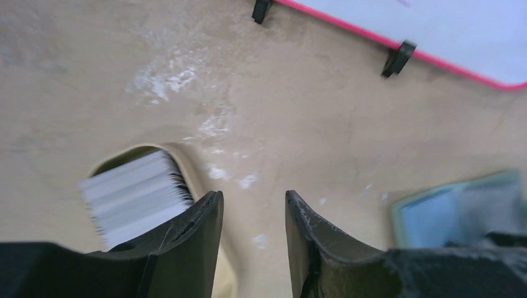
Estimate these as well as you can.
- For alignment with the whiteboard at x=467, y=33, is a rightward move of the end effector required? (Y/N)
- Y
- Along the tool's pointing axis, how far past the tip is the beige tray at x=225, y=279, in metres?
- 0.015 metres more.
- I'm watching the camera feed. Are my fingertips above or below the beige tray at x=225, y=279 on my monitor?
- The fingertips appear above the beige tray at x=225, y=279 in the picture.
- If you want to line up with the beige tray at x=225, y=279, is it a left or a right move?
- Confirmed: left.
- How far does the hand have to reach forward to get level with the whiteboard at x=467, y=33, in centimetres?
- 15.8 centimetres from the fingertips.
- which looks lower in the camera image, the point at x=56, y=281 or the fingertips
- The point at x=56, y=281 is lower in the camera image.
